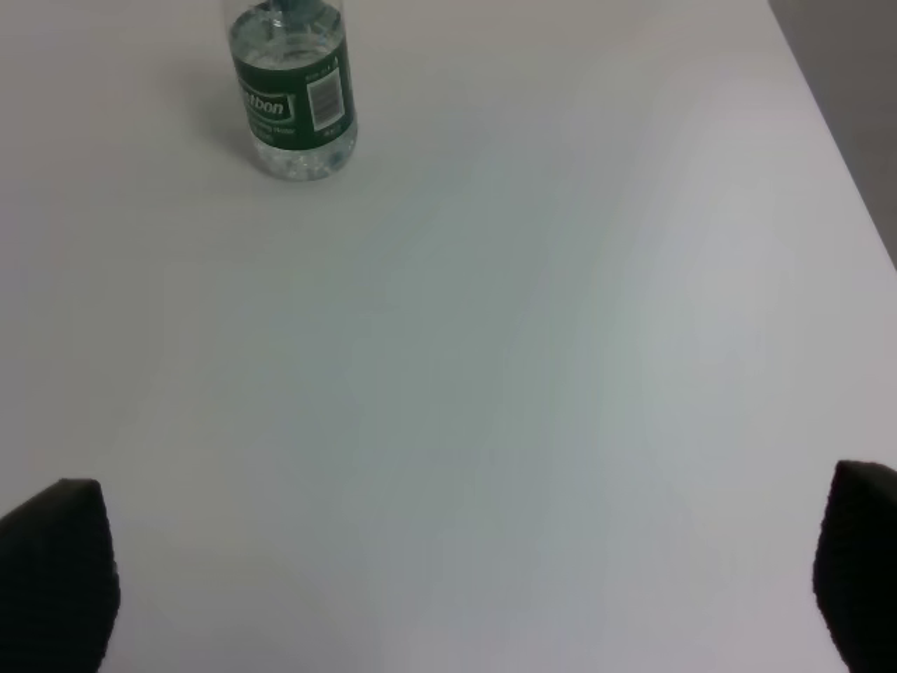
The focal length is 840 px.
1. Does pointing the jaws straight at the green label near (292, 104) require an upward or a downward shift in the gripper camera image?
Up
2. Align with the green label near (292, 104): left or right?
Left
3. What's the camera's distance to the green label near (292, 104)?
17.6 inches
